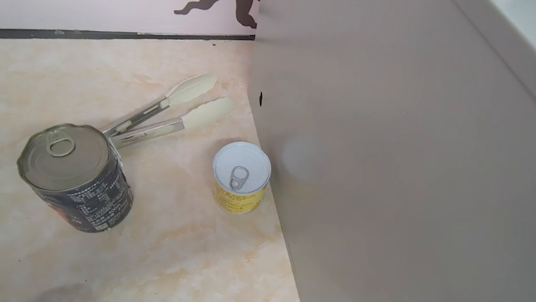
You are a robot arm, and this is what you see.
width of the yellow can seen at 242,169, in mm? 68 mm.
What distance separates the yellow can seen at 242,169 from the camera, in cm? 37.5 cm.
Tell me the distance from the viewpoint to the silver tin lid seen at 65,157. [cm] 28.0 cm.
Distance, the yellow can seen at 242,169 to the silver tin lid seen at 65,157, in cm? 18.1 cm.
